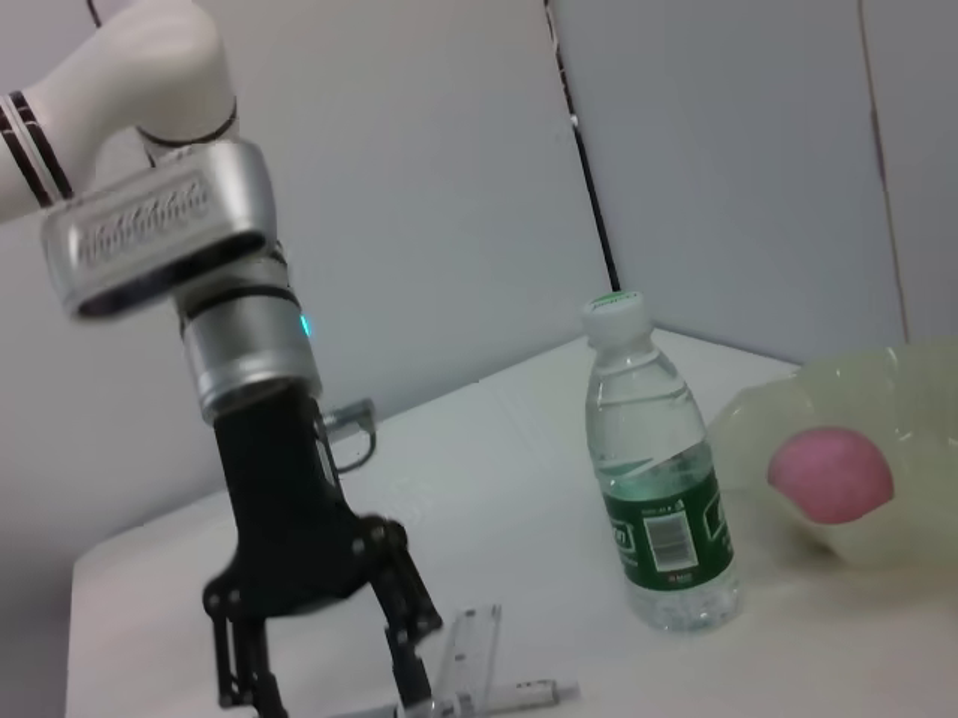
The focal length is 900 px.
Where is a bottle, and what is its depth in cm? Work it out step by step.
Pixel: (650, 452)
Opposite edges: (611, 295), (694, 630)
Size in the image = sqrt((694 - 611)**2 + (630 - 295)**2) = 345 px
Real size ~ 18.4 cm
Distance from the camera = focal length * real size / size in the image = 900 * 18.4 / 345 = 48.0 cm
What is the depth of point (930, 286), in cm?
59.9
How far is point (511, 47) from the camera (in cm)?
89.2
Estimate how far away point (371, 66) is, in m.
0.854
